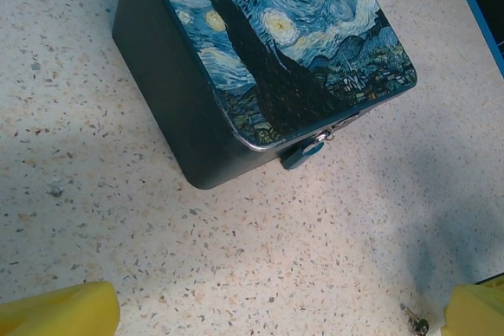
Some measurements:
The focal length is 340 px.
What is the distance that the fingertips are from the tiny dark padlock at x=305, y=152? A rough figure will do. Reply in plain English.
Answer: Looks like 6 inches.
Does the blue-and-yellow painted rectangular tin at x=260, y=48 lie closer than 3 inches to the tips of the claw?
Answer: No.
